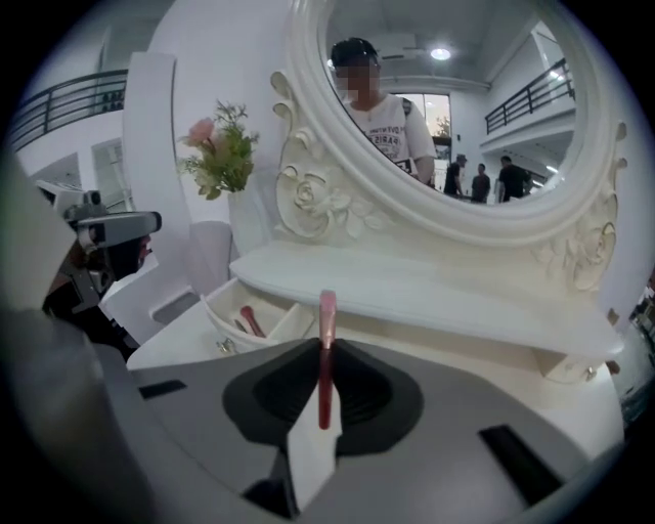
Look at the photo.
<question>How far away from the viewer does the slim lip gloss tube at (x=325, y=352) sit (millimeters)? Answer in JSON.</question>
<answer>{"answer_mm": 100}</answer>
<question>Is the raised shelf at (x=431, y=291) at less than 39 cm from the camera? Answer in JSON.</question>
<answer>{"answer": true}</answer>
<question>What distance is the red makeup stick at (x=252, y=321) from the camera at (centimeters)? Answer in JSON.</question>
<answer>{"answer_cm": 22.6}</answer>
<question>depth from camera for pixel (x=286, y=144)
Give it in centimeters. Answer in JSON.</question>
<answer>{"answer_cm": 21.9}</answer>
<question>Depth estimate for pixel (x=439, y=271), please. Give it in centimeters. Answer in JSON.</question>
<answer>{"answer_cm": 20.2}</answer>
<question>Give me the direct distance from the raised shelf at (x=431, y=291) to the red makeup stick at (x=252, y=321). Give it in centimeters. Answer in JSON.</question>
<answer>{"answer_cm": 26.3}</answer>
